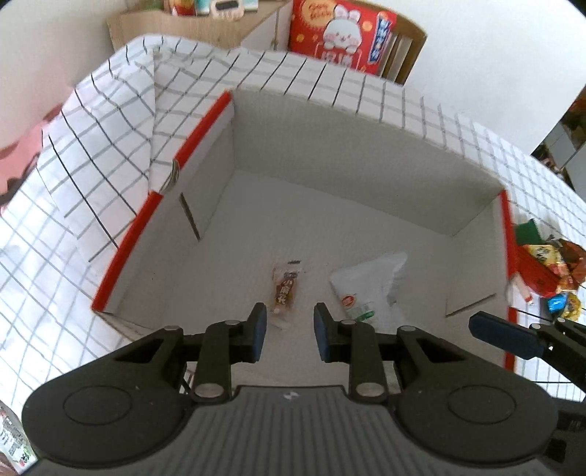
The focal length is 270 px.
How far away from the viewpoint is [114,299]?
5.37 inches

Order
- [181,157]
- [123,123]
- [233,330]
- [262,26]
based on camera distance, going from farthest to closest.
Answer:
[262,26] → [123,123] → [181,157] → [233,330]

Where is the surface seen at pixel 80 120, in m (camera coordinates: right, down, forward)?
(-0.314, -0.185, 0.288)

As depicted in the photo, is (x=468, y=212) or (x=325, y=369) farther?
(x=468, y=212)

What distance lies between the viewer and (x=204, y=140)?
0.192 meters

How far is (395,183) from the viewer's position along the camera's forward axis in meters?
0.250

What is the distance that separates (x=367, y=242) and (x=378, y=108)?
0.245 meters

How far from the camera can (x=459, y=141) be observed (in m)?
0.377

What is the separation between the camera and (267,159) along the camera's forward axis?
10.70 inches

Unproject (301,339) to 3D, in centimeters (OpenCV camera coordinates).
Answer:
(1.0, 8.3, 22.9)

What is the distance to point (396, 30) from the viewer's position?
0.688m

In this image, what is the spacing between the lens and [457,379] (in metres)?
0.055

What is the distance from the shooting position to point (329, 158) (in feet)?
0.825

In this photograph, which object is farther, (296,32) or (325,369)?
(296,32)

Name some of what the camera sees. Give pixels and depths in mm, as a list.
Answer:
- white cardboard box (329,175): 269 mm
- white pouch (370,285): 224 mm
- checked cloth (91,153): 282 mm
- small brown snack bar (285,287): 242 mm

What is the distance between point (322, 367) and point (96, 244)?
0.258 m

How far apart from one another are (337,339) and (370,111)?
15.12 inches

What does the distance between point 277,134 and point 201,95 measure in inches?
8.21
